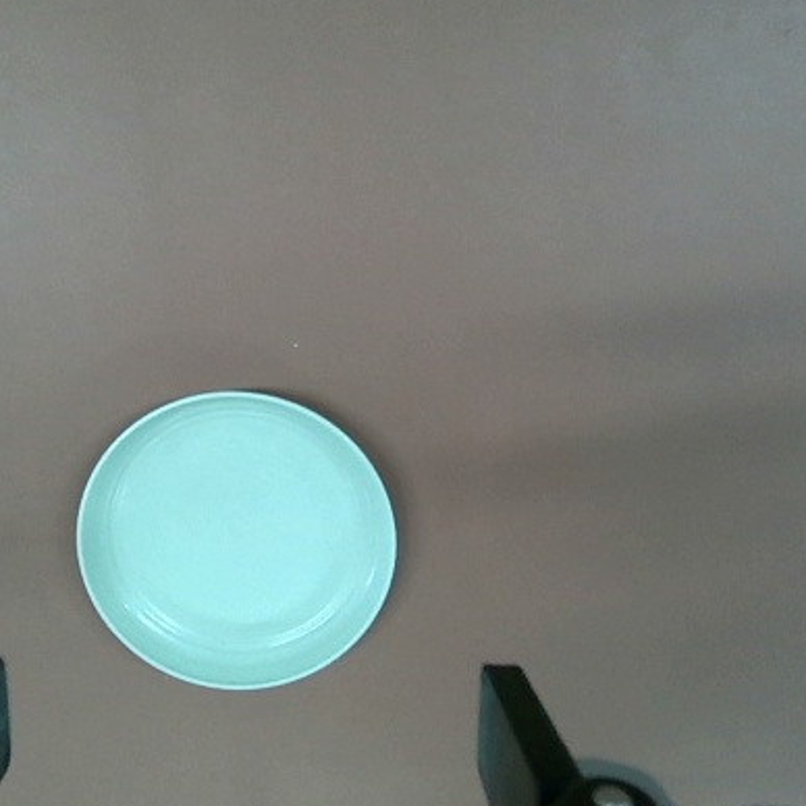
* **distance, fingertips to the green plate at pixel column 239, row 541 (centimeters):** 36.2
